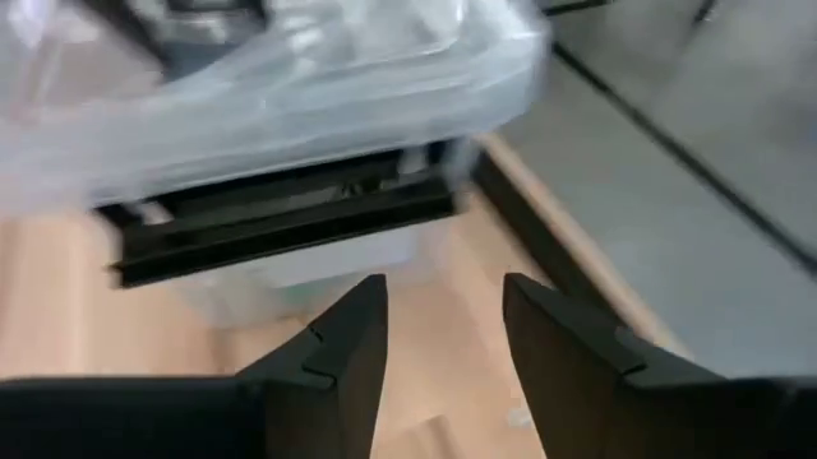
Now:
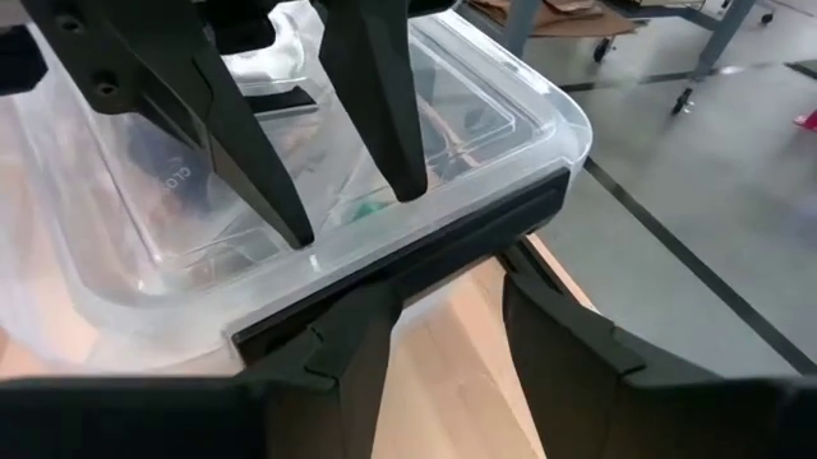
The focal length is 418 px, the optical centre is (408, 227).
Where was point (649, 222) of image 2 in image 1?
[665, 142]
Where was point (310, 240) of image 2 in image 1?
moved
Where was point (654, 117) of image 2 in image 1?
[674, 28]
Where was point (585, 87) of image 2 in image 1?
[597, 2]
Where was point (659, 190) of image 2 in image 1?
[677, 108]
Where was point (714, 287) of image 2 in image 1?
[733, 204]
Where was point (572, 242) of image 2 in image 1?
[583, 169]
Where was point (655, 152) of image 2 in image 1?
[674, 67]
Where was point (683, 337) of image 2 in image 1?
[698, 256]
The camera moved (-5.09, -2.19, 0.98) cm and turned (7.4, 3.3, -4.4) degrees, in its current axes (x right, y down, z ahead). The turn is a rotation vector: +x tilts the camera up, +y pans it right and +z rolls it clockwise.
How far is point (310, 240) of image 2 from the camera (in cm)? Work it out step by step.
Match in image 1: it moved, so can't triangulate
Depth ~ 12.2 cm
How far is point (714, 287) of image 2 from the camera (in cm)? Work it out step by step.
Match in image 1: (733, 204)
Lens distortion: small
Corrected for the turn = (733, 204) rotated by (-7.4, -3.3, 4.4) degrees = (696, 281)
Shift in x = 696 - 714 = -18 px
Pixels from centre = 696 - 408 = 288 px
Depth = (focal length * move right - pixels from centre * move ahead) / shift = (418 * (-5.09) - 288 * 0.98) / (-18) = (-2127.62 - 282.24) / (-18) = -2409.86 / (-18) = 133.9 cm
